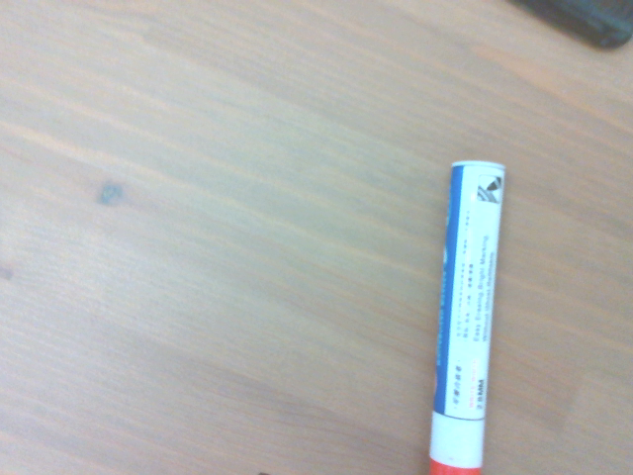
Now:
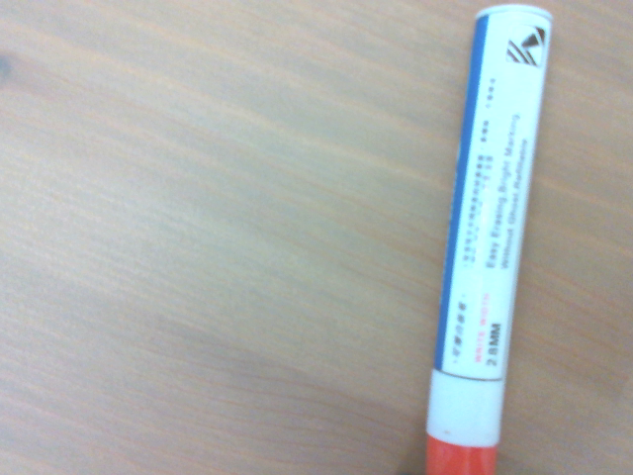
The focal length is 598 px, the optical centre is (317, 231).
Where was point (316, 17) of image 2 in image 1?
[339, 159]
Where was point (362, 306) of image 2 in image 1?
[373, 363]
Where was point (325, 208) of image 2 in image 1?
[346, 292]
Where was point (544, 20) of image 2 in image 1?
[500, 171]
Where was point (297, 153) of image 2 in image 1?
[326, 253]
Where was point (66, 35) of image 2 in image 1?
[164, 170]
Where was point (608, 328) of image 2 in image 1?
[550, 379]
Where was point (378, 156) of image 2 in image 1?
[384, 256]
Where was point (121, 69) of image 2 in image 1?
[202, 194]
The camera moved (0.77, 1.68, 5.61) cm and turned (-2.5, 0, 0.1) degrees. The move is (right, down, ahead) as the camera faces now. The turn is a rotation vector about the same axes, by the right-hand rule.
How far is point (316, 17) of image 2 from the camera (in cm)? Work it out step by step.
Match in image 1: (339, 159)
Lens distortion: small
Corrected for the turn = (339, 159) rotated by (2.5, 0, -0.1) degrees = (339, 132)
Parallax in y = 132 − 17 = 115 px
Pixels from centre = 132 − 231 = -99 px
Depth = (focal length × move down − pixels from centre × move ahead) / parallax = (598 × 1.68 − (-99) × 5.61) / 115 = (1004.64 − (-555.39)) / 115 = 1560.03 / 115 = 13.6 cm
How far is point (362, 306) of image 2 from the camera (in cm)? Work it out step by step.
Match in image 1: (373, 363)
Lens distortion: small
Corrected for the turn = (373, 363) rotated by (2.5, 0, -0.1) degrees = (373, 336)
Parallax in y = 336 − 306 = 30 px
Pixels from centre = 336 − 231 = 105 px
Depth = (focal length × move down − pixels from centre × move ahead) / parallax = (598 × 1.68 − 105 × 5.61) / 30 = (1004.64 − 589.05) / 30 = 415.59 / 30 = 13.9 cm
